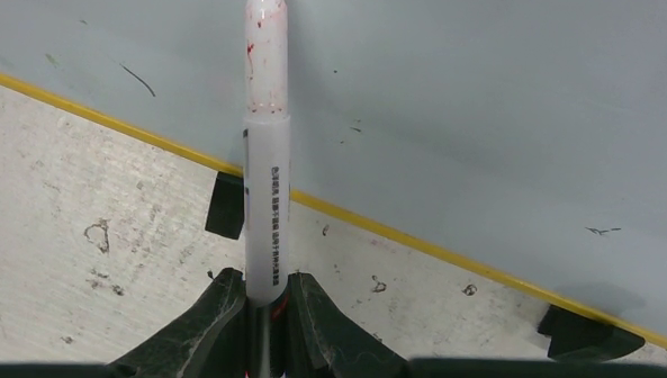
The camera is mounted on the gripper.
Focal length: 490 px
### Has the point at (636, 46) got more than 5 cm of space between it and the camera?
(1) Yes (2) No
1

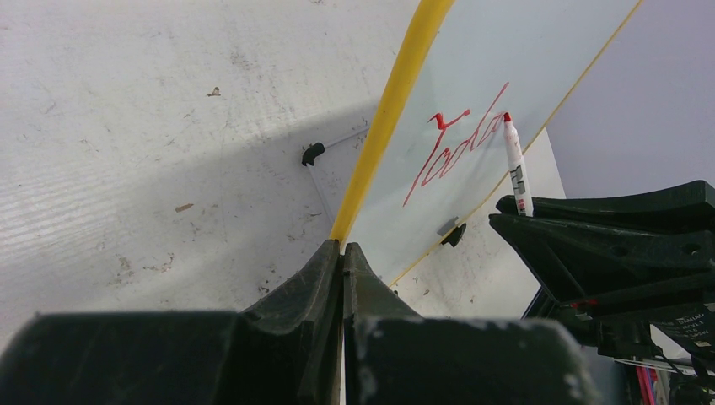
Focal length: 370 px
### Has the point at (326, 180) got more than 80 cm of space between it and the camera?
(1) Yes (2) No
2

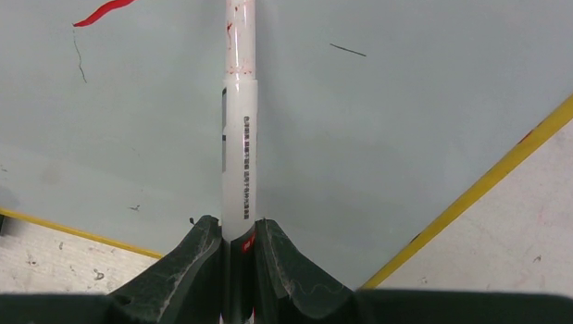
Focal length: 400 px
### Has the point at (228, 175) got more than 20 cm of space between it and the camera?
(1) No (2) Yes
1

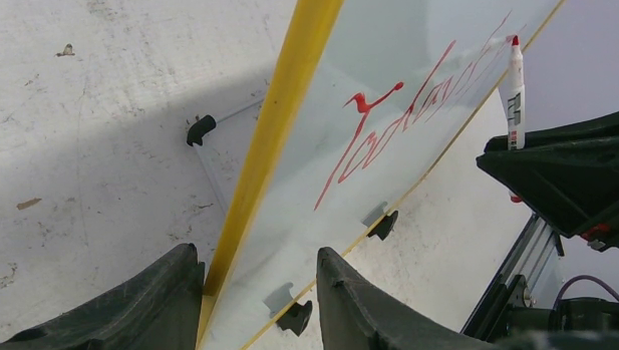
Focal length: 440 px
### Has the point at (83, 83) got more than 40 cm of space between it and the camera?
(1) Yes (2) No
2

